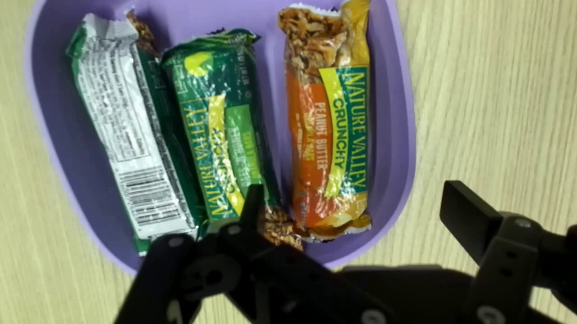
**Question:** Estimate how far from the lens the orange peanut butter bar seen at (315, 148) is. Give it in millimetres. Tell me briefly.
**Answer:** Its depth is about 167 millimetres.

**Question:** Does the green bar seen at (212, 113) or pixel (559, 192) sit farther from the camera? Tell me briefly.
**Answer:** Pixel (559, 192) is deeper.

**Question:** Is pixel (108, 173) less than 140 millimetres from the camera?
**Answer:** No

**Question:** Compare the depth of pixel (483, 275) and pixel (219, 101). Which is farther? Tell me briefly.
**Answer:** Pixel (219, 101) sits farther back.

